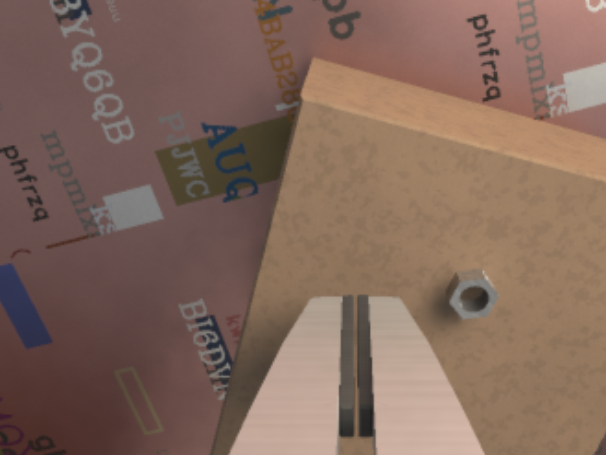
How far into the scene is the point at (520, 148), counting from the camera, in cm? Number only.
12.6
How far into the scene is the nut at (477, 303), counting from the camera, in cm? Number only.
13.1
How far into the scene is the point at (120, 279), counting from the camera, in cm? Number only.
20.9
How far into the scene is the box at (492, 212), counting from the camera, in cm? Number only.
12.4
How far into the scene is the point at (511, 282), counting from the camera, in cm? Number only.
13.1
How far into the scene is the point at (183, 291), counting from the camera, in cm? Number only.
21.0
